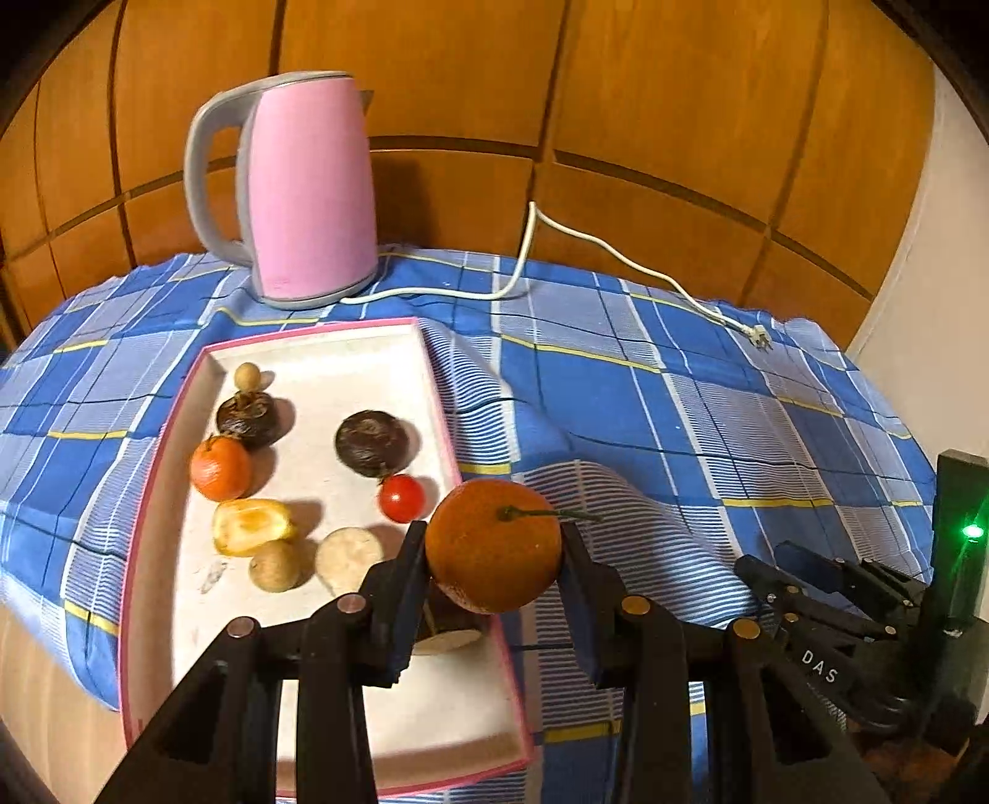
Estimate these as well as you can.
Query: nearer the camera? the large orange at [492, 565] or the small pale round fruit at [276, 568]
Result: The large orange, I think.
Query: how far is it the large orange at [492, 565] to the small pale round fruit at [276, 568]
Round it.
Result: Around 12 centimeters, point to point.
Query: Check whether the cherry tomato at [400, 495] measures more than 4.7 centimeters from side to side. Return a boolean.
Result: False
